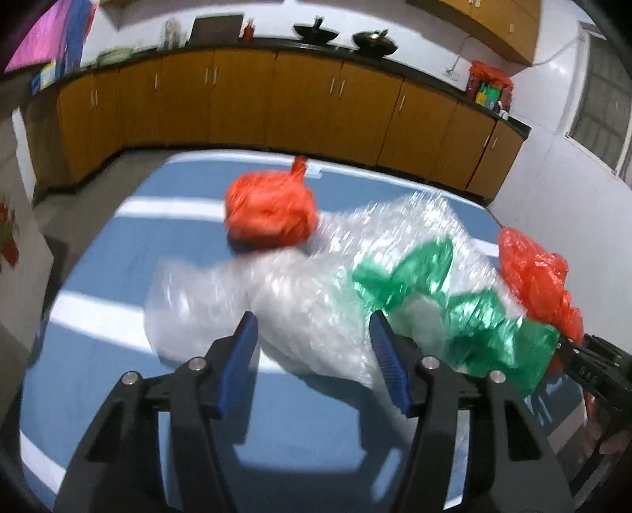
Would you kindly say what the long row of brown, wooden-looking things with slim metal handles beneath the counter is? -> It is a row of kitchen cabinets.
Work out which of the spot at (198,385) and the crumpled green plastic bag @ (474,316) is closer to the camera. -> the spot at (198,385)
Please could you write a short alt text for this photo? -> A robot gripper reaches towards crumpled plastic bags on a blue and white striped surface in a kitchen.
Camera distance of the knotted orange bag @ (268,209)? -> 0.152 meters
Along the viewing direction, how far away is the spot at (261,108)? -> 1.212 meters
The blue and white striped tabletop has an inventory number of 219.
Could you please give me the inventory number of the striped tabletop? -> Number 219.
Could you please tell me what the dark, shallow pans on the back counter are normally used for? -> They are normally used for cooking or frying food.
